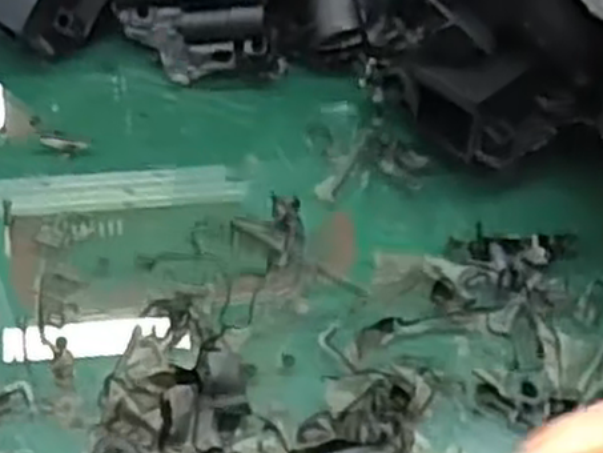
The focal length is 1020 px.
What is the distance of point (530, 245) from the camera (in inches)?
16.93

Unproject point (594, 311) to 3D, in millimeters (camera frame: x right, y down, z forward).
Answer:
(115, 34, 423)

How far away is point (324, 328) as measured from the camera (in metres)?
0.404

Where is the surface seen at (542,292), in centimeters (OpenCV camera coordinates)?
(9.5, 2.6, 42.0)

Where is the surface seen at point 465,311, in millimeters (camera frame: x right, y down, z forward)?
(64, 34, 414)

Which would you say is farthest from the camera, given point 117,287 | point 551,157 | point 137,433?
point 551,157

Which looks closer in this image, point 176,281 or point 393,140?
point 176,281

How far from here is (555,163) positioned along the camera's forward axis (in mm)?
453

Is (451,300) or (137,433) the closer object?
(137,433)

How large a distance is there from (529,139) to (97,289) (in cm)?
18.6

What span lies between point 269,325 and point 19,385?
0.099m

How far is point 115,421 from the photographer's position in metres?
0.370

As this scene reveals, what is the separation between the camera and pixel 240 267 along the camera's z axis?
0.413 meters

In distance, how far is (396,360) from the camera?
1.315 ft

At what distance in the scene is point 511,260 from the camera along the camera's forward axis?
0.423 m

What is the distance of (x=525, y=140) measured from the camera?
432 millimetres

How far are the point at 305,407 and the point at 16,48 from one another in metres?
0.216

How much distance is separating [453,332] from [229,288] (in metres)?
0.089

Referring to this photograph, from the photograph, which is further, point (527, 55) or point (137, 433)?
point (527, 55)

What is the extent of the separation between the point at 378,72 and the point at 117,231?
0.132 m

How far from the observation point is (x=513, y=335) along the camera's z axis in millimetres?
409

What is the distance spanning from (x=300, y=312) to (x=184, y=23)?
146 millimetres

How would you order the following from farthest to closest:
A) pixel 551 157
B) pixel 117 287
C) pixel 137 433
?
pixel 551 157
pixel 117 287
pixel 137 433
